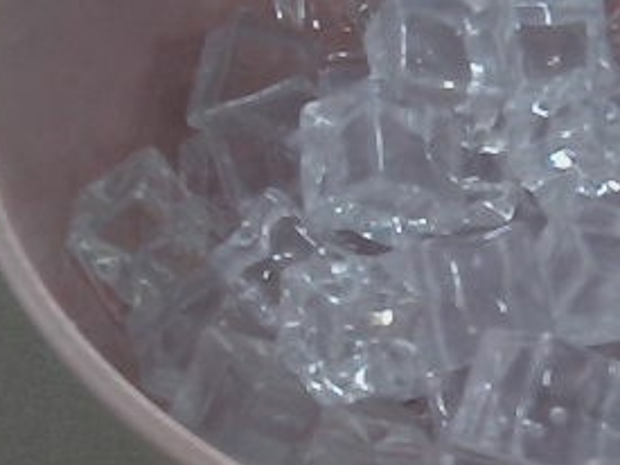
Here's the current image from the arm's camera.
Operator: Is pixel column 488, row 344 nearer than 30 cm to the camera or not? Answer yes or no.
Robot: yes
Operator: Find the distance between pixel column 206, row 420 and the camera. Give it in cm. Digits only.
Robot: 16.2
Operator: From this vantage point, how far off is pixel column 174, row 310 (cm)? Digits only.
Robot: 18.2
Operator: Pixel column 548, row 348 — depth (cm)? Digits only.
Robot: 16.1
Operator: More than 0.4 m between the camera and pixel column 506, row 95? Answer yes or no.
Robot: no
